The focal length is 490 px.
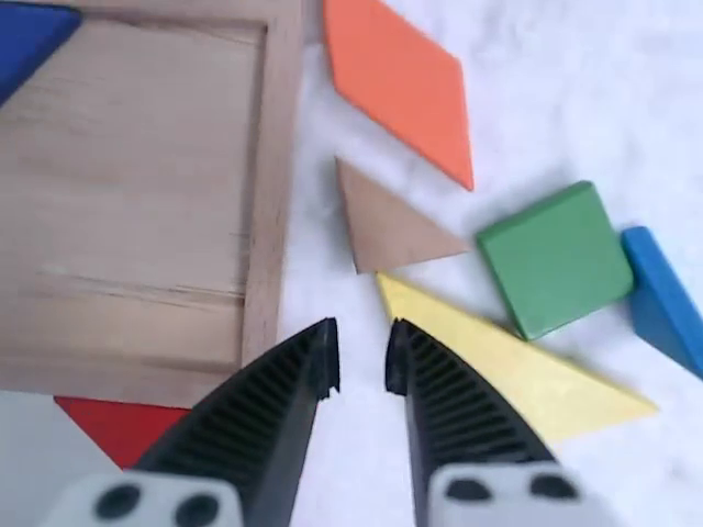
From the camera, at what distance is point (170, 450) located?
0.277 ft

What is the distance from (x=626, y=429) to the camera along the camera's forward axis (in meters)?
0.163

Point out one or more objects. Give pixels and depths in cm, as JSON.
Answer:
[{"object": "dark blue triangle", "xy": [28, 45], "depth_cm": 13.6}, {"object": "square wooden tray", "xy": [276, 165], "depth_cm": 14.7}, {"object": "yellow triangle", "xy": [516, 356], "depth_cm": 15.1}, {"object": "plain wooden triangle", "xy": [385, 225], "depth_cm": 14.3}, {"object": "green square", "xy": [555, 258], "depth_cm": 14.2}, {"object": "orange parallelogram", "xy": [401, 82], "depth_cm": 13.4}]

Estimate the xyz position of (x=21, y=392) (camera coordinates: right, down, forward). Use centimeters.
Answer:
(-11.2, 4.2, 16.3)

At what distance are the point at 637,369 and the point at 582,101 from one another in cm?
8.6

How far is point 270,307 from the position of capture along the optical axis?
6.15 inches

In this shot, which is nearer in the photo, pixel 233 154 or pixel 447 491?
pixel 447 491

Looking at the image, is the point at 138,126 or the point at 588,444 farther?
the point at 588,444

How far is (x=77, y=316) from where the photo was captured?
0.157 m

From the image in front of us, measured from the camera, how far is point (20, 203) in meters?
0.150

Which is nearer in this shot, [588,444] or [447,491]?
[447,491]

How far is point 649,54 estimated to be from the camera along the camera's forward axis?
14.0cm

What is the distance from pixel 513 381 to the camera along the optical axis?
15.4cm

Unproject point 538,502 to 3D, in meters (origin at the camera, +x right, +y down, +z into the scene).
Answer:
(0.025, 0.034, 0.071)

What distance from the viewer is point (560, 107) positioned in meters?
0.143

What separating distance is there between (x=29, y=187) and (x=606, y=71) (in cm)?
17.2

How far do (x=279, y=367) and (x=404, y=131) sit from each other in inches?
2.84

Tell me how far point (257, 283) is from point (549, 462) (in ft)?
0.329
